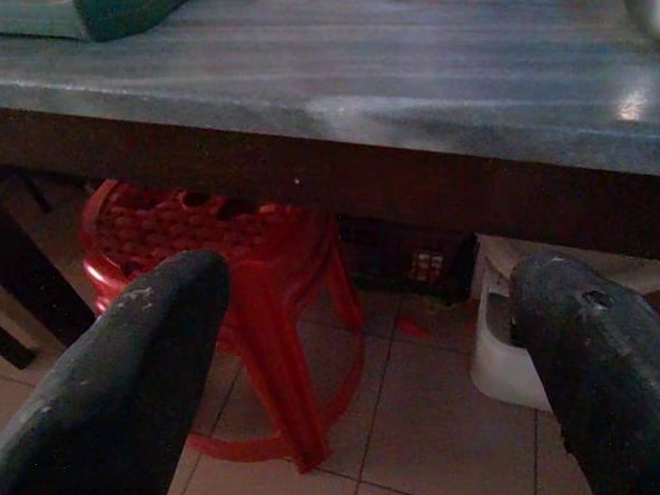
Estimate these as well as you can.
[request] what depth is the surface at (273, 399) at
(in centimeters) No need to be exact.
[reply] Roughly 64 cm.
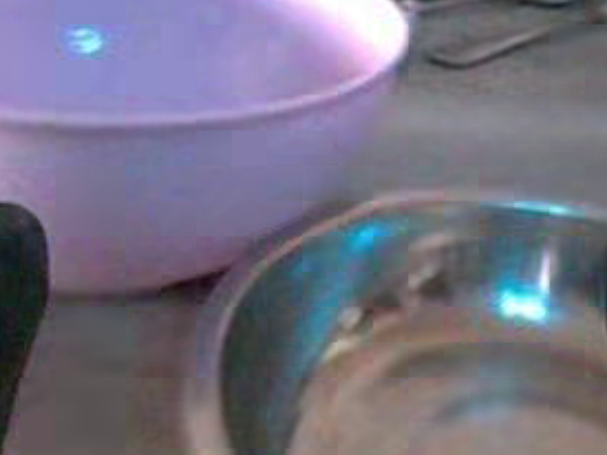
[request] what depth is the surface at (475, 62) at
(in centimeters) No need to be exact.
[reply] Roughly 41 cm.
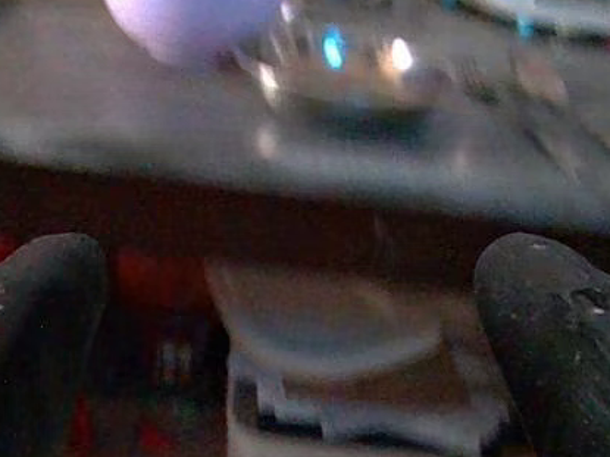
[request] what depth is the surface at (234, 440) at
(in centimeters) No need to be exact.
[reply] Roughly 81 cm.
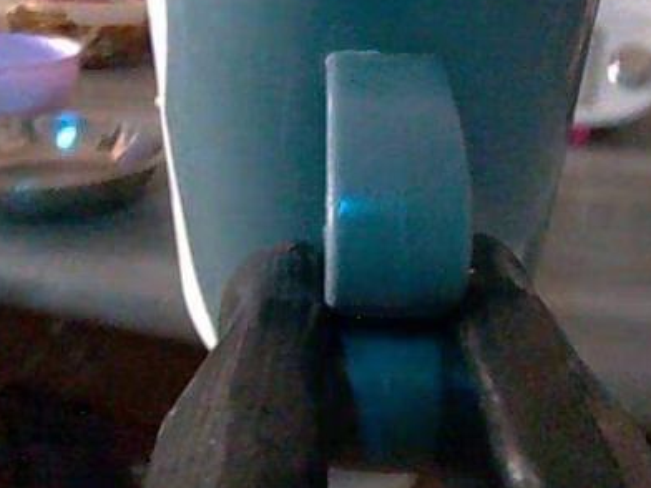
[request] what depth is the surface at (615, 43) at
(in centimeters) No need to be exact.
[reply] Roughly 65 cm.
